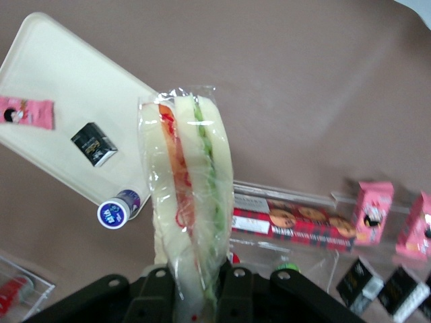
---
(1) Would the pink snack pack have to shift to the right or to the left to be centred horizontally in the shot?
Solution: Right.
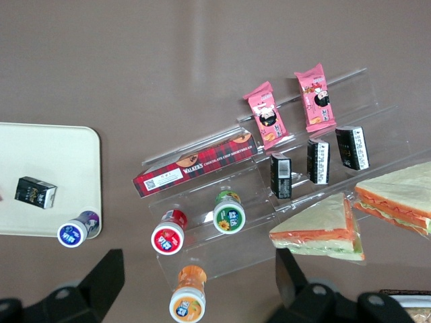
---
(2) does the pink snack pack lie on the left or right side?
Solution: Right.
